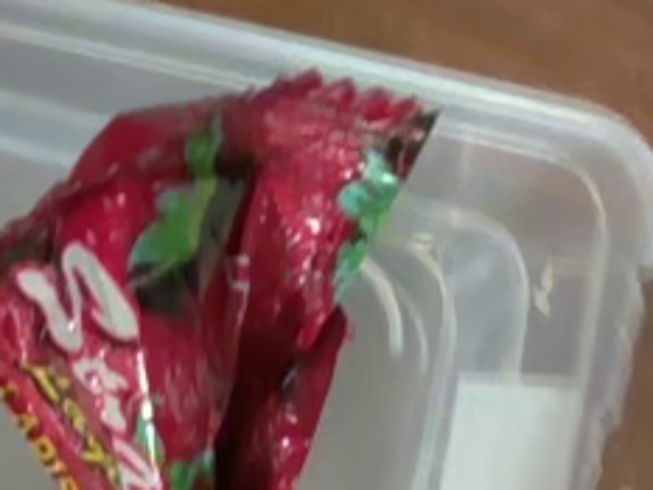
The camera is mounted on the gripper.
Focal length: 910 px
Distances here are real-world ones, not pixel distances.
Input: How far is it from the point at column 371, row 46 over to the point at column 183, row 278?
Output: 22.6 cm
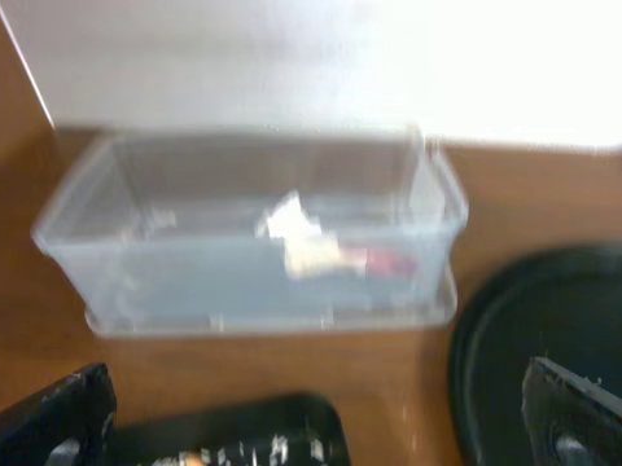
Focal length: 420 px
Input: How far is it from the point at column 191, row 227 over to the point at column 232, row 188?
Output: 6.5 cm
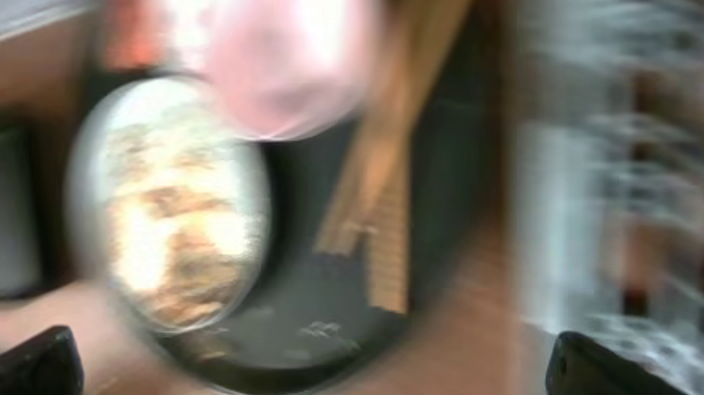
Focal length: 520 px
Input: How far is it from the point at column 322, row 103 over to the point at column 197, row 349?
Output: 21.8 cm
